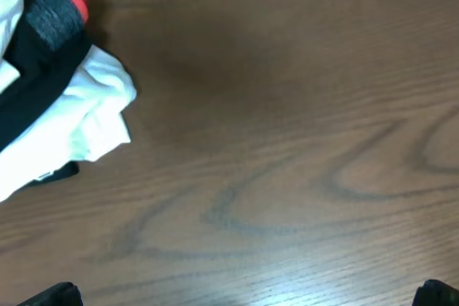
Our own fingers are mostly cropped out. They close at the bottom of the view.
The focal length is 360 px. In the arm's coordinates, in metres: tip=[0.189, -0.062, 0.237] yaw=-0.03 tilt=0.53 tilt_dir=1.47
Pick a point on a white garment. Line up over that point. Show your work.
White garment: pixel (75, 132)
Going straight down, the gripper lands at: (236, 229)
Error right in the image ≈ -0.141 m
Error up in the image ≈ 0.085 m
Image right, in the arm's axes = (cos(yaw), sin(yaw)) = (cos(-0.03), sin(-0.03)) = (1.000, -0.030)
Image up, in the arm's axes = (-sin(yaw), cos(yaw)) = (0.030, 1.000)
Move = error right × image right + error up × image up = -0.141 × (1.000, -0.030) + 0.085 × (0.030, 1.000) = (-0.138, 0.089) m
New position = tip + move = (0.189, -0.062) + (-0.138, 0.089) = (0.051, 0.027) m
Distance to move = √((-0.138)² + 0.089²) = 0.164 m
Already lined up (within 0.02 m)? 0.164 ≥ 0.02, so no
